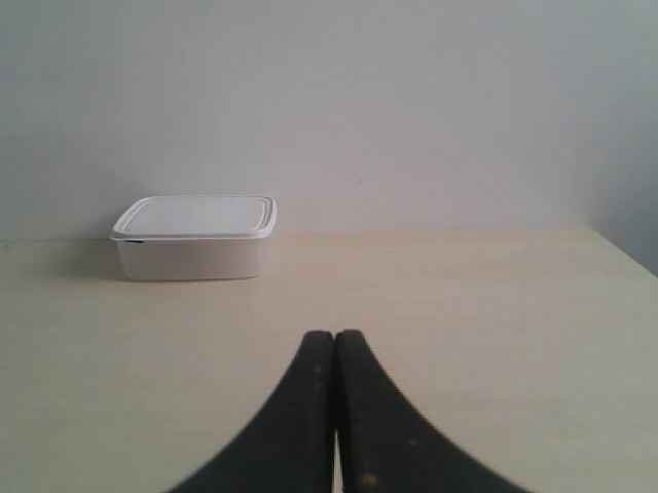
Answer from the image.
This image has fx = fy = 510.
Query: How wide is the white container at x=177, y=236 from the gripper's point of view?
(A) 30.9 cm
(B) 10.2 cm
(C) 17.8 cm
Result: (C)
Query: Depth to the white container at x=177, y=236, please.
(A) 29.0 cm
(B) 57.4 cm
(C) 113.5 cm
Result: (B)
